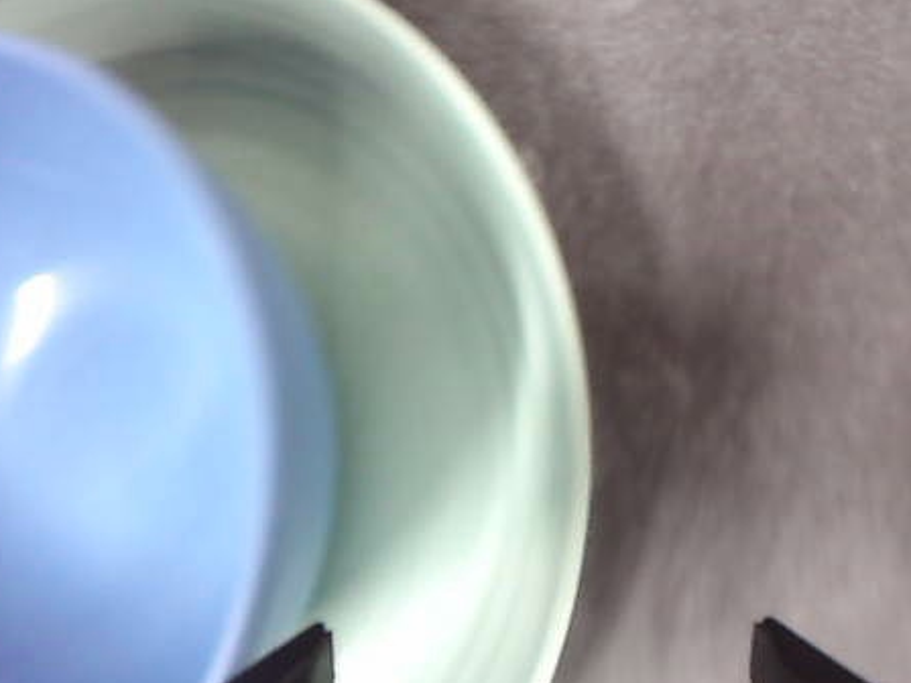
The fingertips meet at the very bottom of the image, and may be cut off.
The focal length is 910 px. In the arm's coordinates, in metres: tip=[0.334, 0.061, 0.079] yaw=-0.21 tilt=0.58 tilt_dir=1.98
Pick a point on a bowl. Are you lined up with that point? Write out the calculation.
Bowl: at (35, 417)
Spot straight below the gripper: (638, 615)
Error right in the picture ≈ -0.134 m
Error up in the picture ≈ 0.039 m
Picture right, in the arm's axes = (cos(yaw), sin(yaw)) = (cos(-0.21), sin(-0.21)) = (0.978, -0.208)
Picture up, in the arm's axes = (-sin(yaw), cos(yaw)) = (0.208, 0.978)
Move = error right × picture right + error up × picture up = -0.134 × (0.978, -0.208) + 0.039 × (0.208, 0.978) = (-0.123, 0.066) m
New position = tip + move = (0.334, 0.061) + (-0.123, 0.066) = (0.211, 0.127) m
Distance to move = √((-0.123)² + 0.066²) = 0.140 m
Lined up (within 0.02 m)? 0.140 ≥ 0.02, so no
